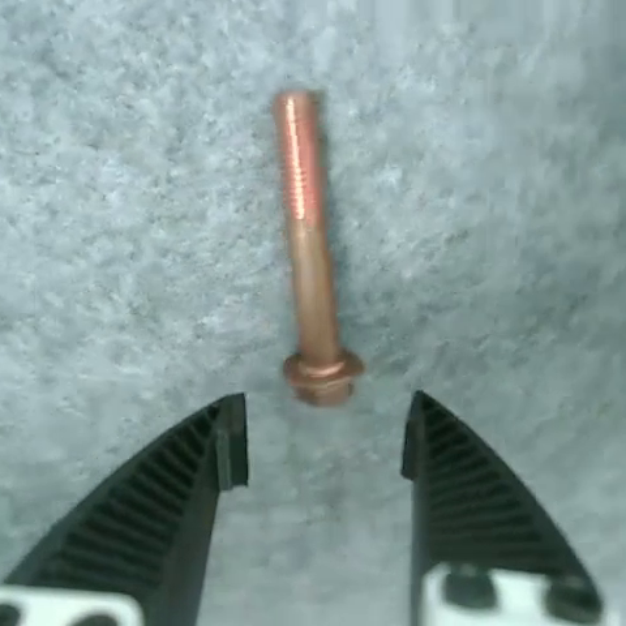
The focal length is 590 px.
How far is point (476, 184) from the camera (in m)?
0.14
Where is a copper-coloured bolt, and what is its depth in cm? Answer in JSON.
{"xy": [312, 249], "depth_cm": 13.9}
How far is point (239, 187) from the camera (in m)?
0.14
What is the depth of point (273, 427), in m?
0.17
